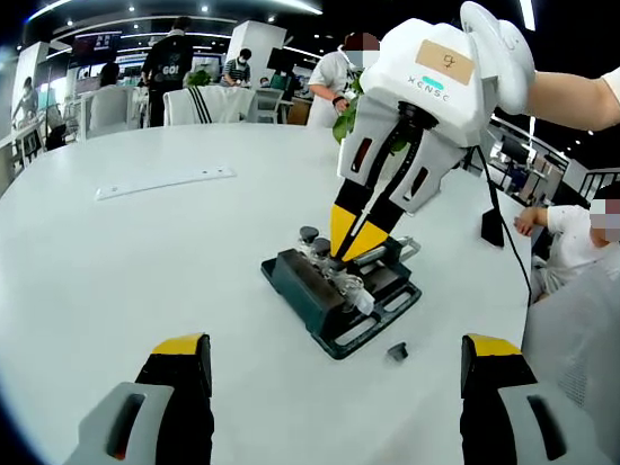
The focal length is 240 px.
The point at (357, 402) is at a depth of 0.15 metres.
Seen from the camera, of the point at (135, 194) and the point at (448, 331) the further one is the point at (135, 194).
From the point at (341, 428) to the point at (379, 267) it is 0.18 metres.
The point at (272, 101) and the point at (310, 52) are 2.84 metres apart.
